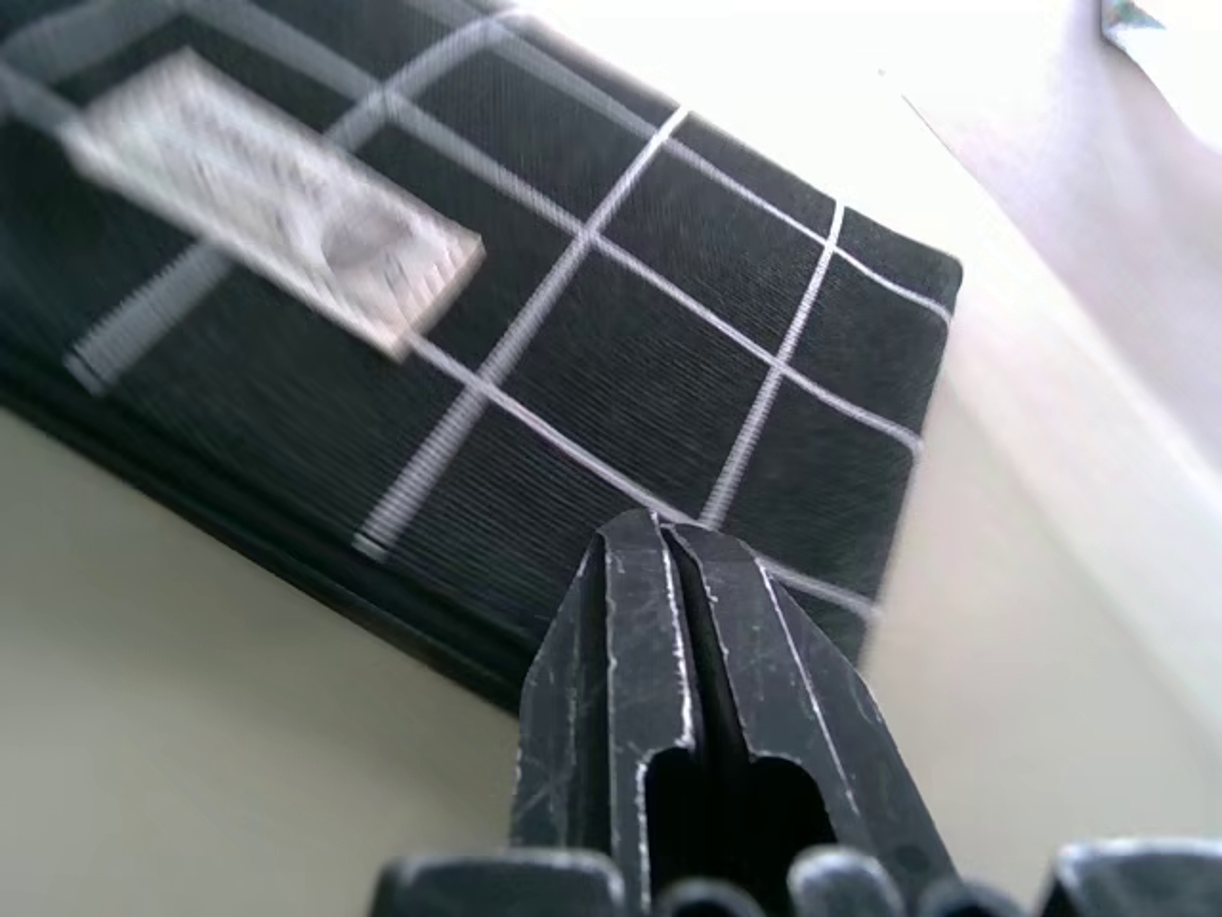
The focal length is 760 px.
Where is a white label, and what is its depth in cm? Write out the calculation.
Position in the image: (180, 138)
Endpoints: (108, 94), (442, 308)
Apparent size = √((442 - 108)² + (308 - 94)²) = 397 px
Physical size ≈ 5.5 cm
Depth = focal length × physical size / apparent size = 760 × 5.5 / 397 = 10.5 cm
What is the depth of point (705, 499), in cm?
11.6
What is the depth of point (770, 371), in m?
0.130
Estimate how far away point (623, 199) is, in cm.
13.4
